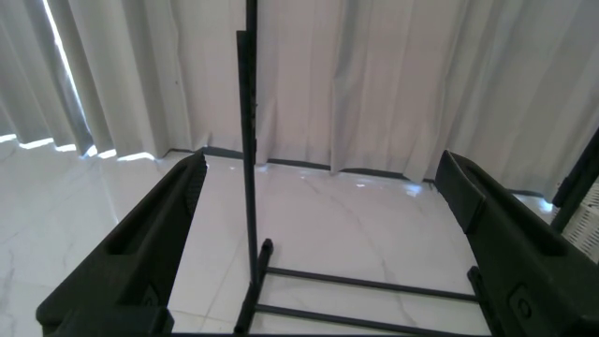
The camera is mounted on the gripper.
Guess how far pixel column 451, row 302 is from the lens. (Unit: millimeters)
roughly 938mm
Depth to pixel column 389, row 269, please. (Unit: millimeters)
roughly 1047mm
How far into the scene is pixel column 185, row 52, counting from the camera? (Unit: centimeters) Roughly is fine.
roughly 139cm
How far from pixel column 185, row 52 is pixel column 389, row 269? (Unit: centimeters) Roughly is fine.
roughly 126cm
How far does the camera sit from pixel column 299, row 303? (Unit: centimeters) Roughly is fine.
roughly 91cm
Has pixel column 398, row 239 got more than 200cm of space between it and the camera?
no
